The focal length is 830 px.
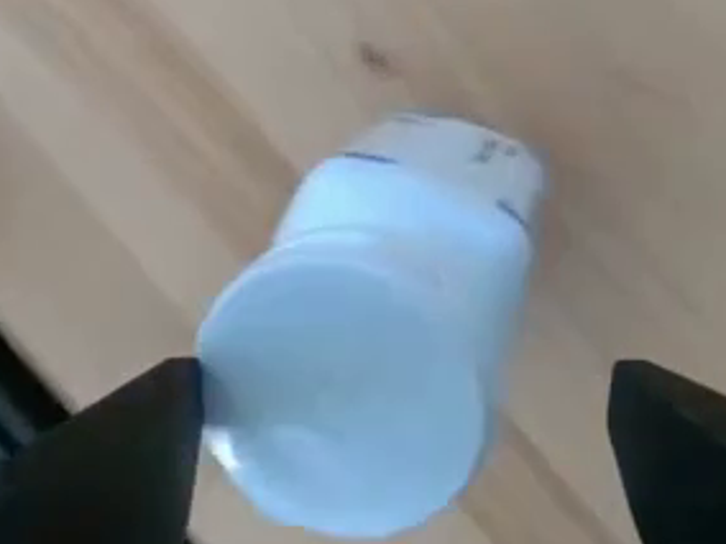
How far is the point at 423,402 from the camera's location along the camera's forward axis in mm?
102

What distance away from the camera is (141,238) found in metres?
0.20

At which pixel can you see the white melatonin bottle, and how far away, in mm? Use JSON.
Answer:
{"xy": [379, 343], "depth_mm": 100}

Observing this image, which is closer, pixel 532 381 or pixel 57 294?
pixel 532 381

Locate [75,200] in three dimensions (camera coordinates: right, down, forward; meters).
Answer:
(-0.071, -0.018, 0.201)

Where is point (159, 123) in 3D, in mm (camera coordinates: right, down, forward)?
(-47, -34, 189)

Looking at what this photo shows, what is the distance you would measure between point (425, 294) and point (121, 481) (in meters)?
0.04

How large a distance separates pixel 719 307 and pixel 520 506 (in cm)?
6.7

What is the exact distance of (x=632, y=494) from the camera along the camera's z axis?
101 mm

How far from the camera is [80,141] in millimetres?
195

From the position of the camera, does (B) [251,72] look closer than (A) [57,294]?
Yes

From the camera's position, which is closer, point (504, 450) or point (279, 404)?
point (279, 404)

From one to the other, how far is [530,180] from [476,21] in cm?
3.7

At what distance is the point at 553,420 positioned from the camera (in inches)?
7.52

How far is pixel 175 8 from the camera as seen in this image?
0.18 meters

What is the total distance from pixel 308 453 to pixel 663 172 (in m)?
0.10

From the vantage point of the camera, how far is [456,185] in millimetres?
122

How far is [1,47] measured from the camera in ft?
0.63
